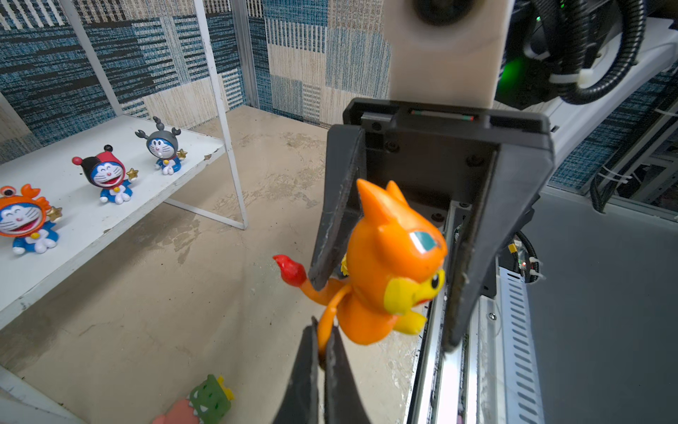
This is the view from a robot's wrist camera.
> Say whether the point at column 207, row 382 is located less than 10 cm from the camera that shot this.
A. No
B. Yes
A. No
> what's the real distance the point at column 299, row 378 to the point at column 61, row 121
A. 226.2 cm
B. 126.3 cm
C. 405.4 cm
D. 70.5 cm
D. 70.5 cm
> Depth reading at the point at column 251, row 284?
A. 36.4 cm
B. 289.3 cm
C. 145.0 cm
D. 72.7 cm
A. 36.4 cm
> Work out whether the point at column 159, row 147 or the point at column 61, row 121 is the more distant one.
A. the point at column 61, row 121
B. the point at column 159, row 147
A. the point at column 61, row 121
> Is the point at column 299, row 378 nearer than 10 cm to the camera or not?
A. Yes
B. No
A. Yes
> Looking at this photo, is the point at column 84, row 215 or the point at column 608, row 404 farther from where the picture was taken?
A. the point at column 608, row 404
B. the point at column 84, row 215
A. the point at column 608, row 404
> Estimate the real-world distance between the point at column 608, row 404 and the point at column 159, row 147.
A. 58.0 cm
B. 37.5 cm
A. 58.0 cm
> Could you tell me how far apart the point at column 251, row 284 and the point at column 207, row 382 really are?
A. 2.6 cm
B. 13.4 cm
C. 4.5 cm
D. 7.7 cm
B. 13.4 cm
